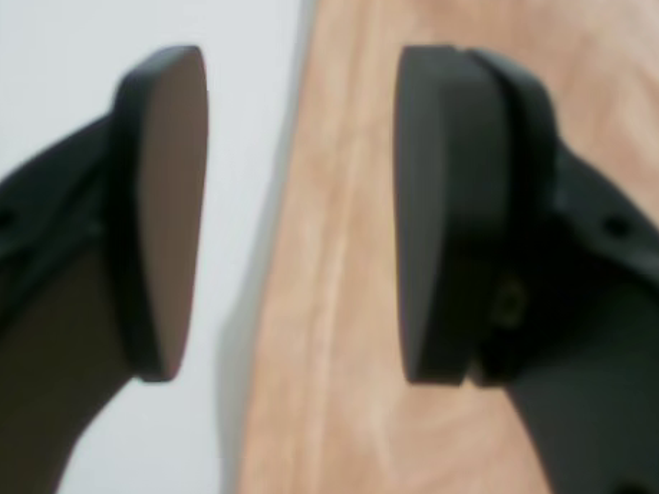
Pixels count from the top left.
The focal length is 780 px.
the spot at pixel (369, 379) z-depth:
209 millimetres
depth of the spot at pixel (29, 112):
230 millimetres
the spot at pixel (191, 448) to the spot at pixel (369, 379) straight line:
50 millimetres
